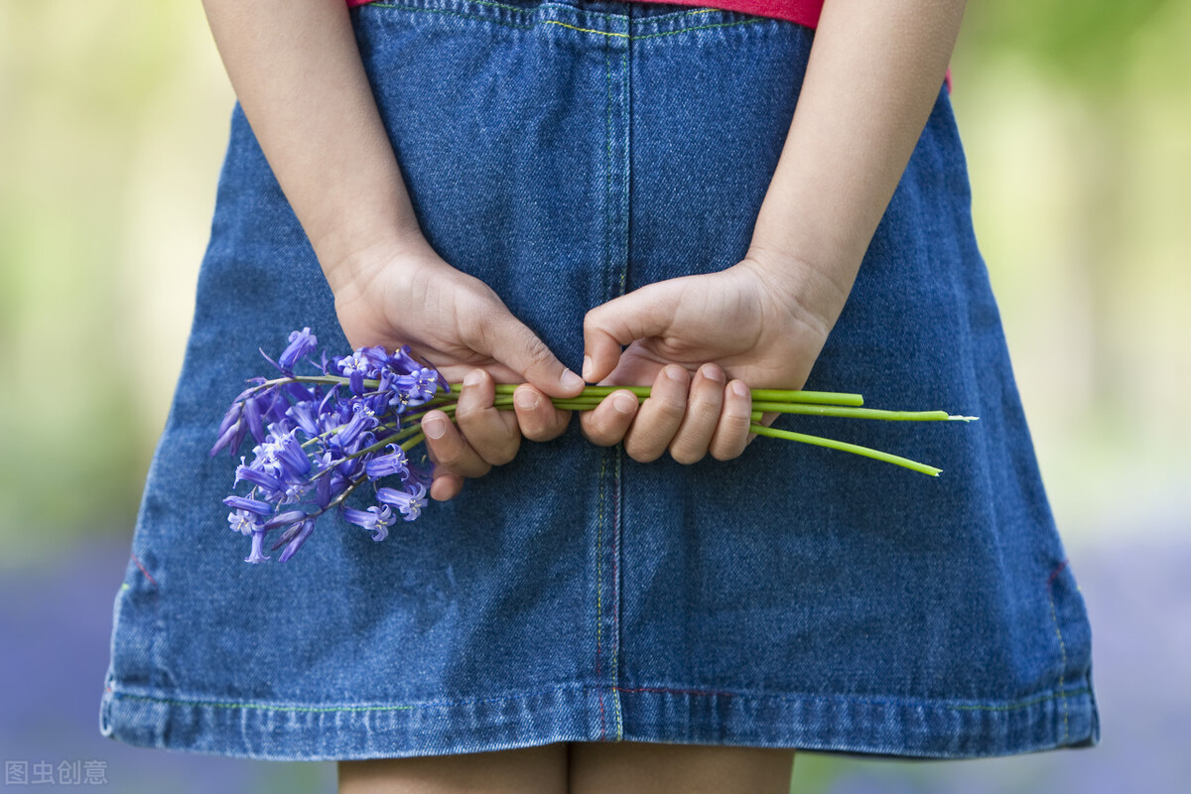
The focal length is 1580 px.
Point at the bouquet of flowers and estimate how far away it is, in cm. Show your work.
Position in the image: (383, 430)
Edge pixels: (210, 448), (973, 418)
Size in pixels = sqrt((973 - 210)**2 + (448 - 418)**2) = 764 px
Actual size ~ 28.1 cm
Distance from the camera = focal length * actual size / size in pixels = 1580 * 28.1 / 764 = 58.1 cm
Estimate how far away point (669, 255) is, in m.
0.61
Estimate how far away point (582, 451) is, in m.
0.61
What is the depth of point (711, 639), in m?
0.63
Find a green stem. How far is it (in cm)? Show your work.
Position in the image: (757, 394)
Edge pixels: (451, 387), (861, 398)
Size in pixels = sqrt((861 - 451)**2 + (398 - 387)**2) = 410 px
Actual size ~ 15.4 cm
Distance from the camera = focal length * actual size / size in pixels = 1580 * 15.4 / 410 = 59.3 cm
